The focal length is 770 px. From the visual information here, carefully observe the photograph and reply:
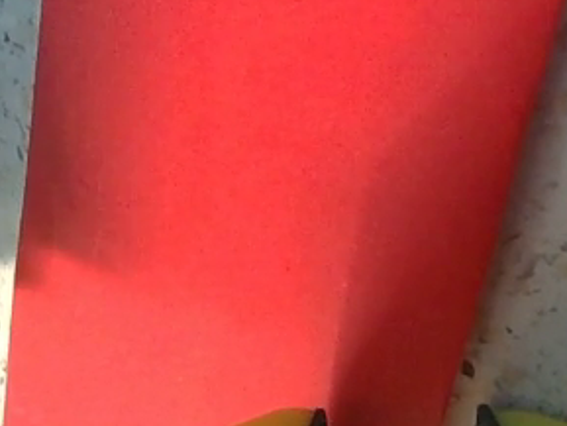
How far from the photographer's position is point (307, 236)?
10.6cm

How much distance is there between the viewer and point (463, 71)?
8.3cm

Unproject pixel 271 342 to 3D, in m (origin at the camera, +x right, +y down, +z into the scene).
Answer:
(-0.001, 0.019, 0.115)

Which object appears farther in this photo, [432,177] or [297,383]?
[297,383]

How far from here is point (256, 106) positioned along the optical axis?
109mm

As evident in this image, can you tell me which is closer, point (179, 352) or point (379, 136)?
point (379, 136)

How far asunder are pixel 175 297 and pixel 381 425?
0.142 ft

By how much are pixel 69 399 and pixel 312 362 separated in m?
0.073

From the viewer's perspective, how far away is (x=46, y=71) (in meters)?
0.147

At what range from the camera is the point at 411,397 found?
0.321 feet

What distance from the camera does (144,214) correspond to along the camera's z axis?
0.132 metres

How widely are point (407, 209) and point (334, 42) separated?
0.023m

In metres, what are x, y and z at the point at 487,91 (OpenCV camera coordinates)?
(0.022, -0.013, 0.082)

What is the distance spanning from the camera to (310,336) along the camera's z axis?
109 millimetres

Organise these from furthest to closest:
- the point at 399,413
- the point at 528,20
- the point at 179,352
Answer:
the point at 179,352 > the point at 399,413 > the point at 528,20

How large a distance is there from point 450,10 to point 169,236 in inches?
2.50

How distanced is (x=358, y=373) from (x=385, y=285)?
1.4cm

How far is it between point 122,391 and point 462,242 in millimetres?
82

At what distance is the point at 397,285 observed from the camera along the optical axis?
0.315ft

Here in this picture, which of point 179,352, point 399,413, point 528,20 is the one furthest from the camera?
point 179,352

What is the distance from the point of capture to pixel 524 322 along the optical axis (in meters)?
0.087

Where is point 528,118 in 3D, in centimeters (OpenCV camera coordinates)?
(2.6, -1.0, 8.0)

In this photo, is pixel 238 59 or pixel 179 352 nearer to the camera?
pixel 238 59
